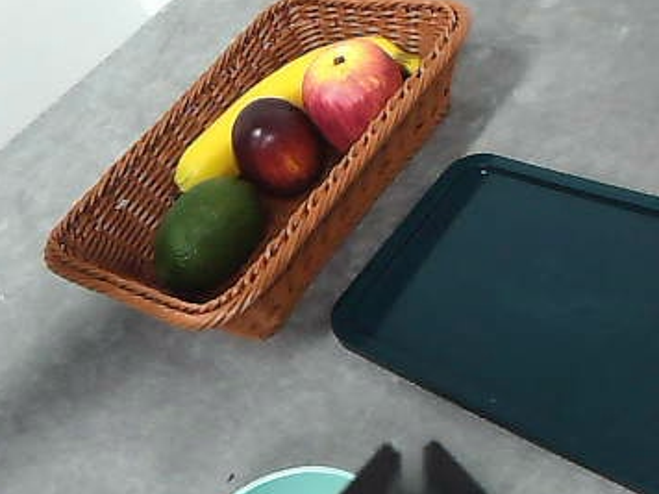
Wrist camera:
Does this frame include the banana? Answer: Yes.
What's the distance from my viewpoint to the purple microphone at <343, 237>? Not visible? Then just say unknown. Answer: unknown
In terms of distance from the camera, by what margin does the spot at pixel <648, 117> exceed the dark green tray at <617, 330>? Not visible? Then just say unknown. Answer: About 0.097 meters.
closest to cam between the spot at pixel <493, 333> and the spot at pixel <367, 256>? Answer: The spot at pixel <493, 333>.
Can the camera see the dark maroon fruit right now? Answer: Yes.
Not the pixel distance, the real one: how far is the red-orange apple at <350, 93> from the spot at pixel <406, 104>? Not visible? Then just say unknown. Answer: About 0.040 meters.
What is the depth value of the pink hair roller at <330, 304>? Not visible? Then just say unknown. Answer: unknown
